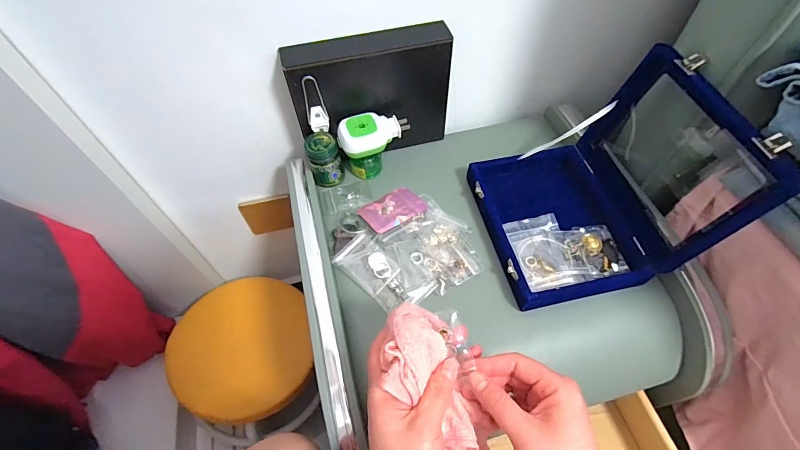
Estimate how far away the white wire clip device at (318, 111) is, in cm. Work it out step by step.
Endpoints: (309, 75), (321, 131)
True size ≈ 7.1 cm
Size in pixels = sqrt((321 - 309)^2 + (131 - 75)^2) = 57 px
Focal length ≈ 390 px
Distance = focal length * true size / size in pixels = 390 * 7.1 / 57 = 48.6 cm
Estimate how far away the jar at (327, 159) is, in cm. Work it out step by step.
Endpoints: (317, 132), (331, 187)
True size ≈ 7.7 cm
Size in pixels = sqrt((331 - 317)^2 + (187 - 132)^2) = 57 px
Distance = focal length * true size / size in pixels = 390 * 7.7 / 57 = 52.7 cm
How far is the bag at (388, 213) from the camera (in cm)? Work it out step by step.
Endpoints: (367, 223), (419, 196)
True size ≈ 7.8 cm
Size in pixels = sqrt((419 - 367)^2 + (223 - 196)^2) = 59 px
Distance = focal length * true size / size in pixels = 390 * 7.8 / 59 = 51.6 cm
